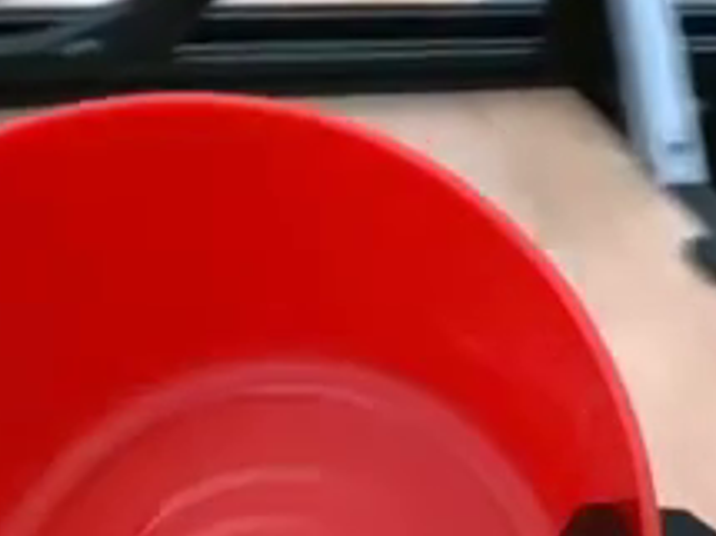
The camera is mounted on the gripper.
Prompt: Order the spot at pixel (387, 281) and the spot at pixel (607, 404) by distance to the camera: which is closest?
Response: spot at pixel (607, 404)

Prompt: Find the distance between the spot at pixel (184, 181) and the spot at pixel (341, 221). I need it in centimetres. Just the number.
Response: 2.1

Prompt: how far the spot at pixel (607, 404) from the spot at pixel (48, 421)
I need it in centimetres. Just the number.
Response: 8.8

